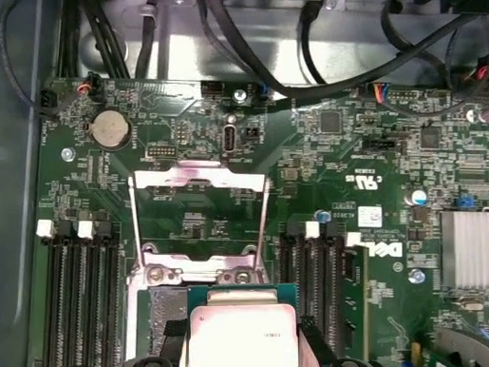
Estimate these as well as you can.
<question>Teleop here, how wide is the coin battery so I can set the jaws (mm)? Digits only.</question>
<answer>23</answer>
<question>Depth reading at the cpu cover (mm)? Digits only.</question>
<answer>208</answer>
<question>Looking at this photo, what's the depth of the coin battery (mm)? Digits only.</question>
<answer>205</answer>
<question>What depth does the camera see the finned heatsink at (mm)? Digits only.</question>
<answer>201</answer>
